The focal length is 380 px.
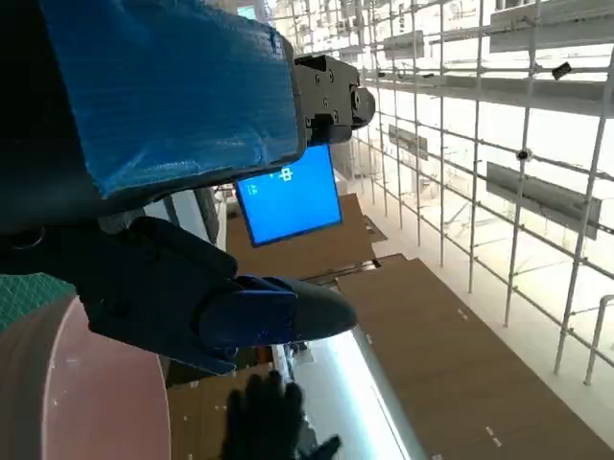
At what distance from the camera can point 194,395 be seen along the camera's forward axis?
2643mm

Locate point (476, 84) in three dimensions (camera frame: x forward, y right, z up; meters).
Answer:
(3.132, 1.430, 1.240)

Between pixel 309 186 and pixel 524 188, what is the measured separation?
2263 mm

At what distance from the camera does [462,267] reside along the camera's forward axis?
12.177ft

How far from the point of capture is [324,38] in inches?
179.19

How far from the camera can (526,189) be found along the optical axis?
2.86 m

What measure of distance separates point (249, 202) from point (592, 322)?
249.0cm

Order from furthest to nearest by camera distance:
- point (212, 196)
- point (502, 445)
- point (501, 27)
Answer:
point (501, 27) > point (502, 445) > point (212, 196)

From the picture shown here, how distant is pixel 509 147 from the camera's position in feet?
9.74

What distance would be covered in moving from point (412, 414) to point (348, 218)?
1942 millimetres

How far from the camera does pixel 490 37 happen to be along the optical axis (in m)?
2.88

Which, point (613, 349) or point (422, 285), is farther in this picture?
point (422, 285)

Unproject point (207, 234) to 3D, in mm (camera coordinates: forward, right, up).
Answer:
(1220, -318, -6)

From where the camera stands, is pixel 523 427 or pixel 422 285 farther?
pixel 422 285

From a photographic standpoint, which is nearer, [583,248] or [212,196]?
[212,196]

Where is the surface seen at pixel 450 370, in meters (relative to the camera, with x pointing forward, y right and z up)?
(2.422, 0.937, -0.894)

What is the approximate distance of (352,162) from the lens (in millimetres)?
5387

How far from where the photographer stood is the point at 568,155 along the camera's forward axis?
97.69 inches

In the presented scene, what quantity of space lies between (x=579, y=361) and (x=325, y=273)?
2023mm

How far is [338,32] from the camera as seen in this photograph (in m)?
4.57

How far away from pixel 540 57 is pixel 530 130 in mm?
498

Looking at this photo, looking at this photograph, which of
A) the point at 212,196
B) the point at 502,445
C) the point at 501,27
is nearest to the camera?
the point at 212,196

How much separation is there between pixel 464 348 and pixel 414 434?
2.536ft
